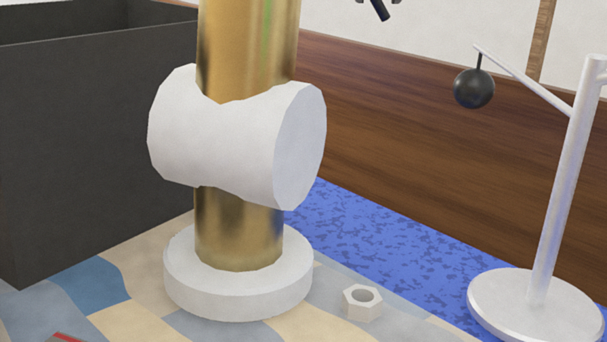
### What's the as-the-crow-flies distance from the nut near (362, 309) to the ball near (473, 88) in millimetres? Leave out the unit.
229

### How far away does the ball near (473, 88) sit from the point where this was shot in millimetres? Leave out the unit.
543

### What's the distance to the spot at (288, 241) from the camera position in millimetres? Leave out the unit.
567

### what depth is the nut near (362, 309) at
Answer in millimetres. Leave out the unit.
509

### the depth at the spot at (282, 294) in millimetres? Leave out the unit.
505

